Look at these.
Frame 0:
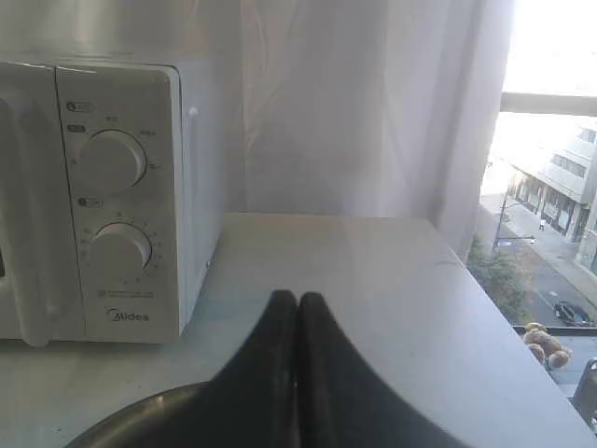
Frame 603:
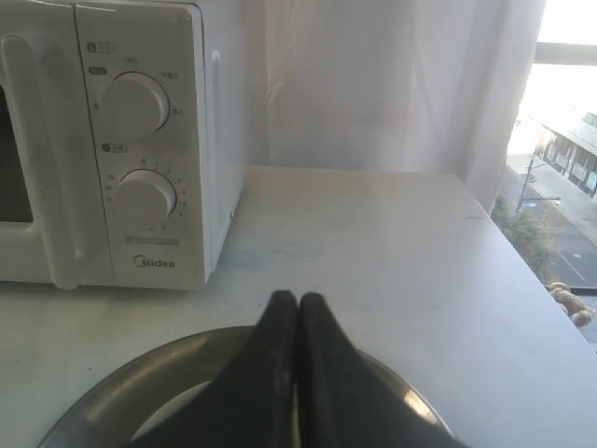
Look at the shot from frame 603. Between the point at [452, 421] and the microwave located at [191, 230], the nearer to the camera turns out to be the point at [452, 421].
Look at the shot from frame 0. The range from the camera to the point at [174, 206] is 14.4 inches.
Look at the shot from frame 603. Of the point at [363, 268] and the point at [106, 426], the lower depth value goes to the point at [106, 426].
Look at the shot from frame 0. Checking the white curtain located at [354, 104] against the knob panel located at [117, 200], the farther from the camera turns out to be the white curtain.
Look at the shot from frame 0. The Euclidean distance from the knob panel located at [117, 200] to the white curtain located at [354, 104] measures 19.0 inches.
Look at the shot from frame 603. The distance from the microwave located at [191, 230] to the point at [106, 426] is 6.1 inches.
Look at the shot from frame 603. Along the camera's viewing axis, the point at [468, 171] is 31.4 inches out.
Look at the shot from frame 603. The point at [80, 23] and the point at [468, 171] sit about 26.0 inches from each other.
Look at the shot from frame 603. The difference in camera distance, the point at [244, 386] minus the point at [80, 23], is -9.4 inches.
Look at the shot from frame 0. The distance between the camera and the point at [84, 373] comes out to 15.9 inches.
